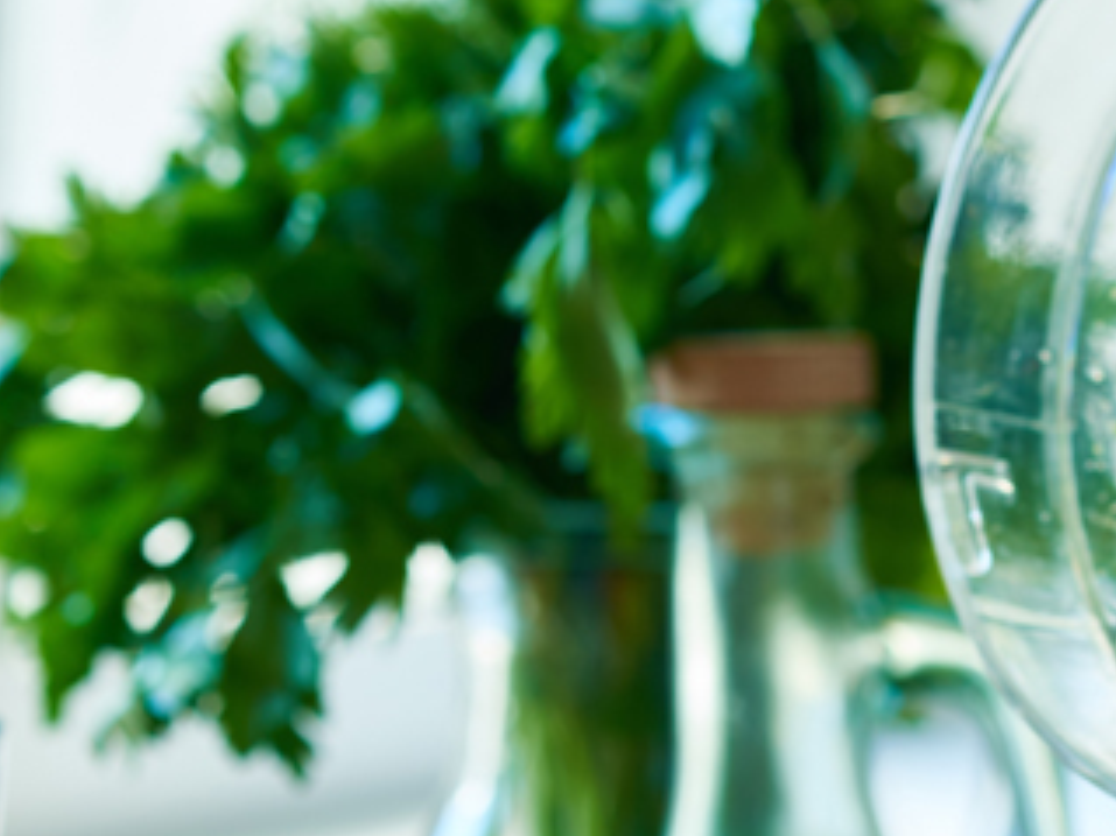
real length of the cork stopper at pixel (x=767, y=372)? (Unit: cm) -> 4.1
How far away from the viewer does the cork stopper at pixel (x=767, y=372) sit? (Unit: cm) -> 80.2
